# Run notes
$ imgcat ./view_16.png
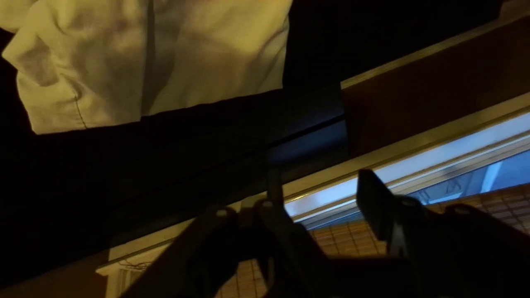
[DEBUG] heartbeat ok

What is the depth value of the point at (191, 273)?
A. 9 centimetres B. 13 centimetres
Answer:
A.
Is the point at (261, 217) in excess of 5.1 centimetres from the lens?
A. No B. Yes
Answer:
B.
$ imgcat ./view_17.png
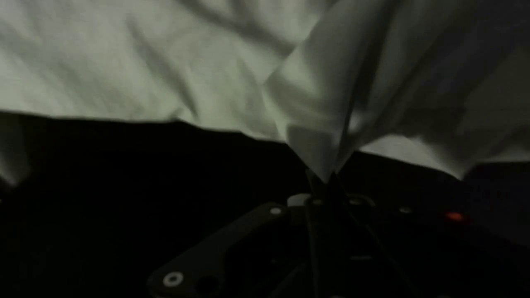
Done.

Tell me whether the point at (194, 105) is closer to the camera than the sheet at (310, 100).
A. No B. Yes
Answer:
A.
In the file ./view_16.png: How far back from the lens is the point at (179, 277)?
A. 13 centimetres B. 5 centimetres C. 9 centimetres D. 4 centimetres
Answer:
C.
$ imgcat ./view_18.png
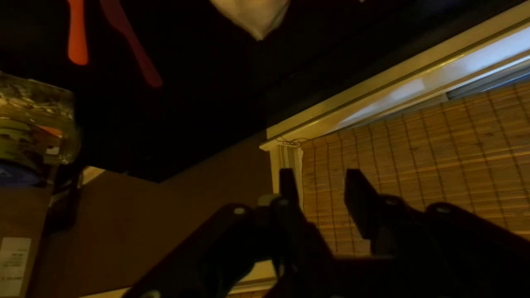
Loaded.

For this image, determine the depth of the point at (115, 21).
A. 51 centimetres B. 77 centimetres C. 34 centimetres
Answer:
C.
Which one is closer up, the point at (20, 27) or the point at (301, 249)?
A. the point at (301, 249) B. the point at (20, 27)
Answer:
A.
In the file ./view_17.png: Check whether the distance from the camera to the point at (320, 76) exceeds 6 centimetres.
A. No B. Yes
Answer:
B.
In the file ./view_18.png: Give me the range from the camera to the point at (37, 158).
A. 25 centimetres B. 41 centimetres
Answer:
B.
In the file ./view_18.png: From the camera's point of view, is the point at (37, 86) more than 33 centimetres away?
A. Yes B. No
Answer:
A.
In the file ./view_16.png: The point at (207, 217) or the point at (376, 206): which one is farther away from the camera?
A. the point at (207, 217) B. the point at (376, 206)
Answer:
B.
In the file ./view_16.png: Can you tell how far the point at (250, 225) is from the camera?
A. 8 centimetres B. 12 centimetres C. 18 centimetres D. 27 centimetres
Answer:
B.
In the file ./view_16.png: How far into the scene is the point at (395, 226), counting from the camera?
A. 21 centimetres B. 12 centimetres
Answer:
B.
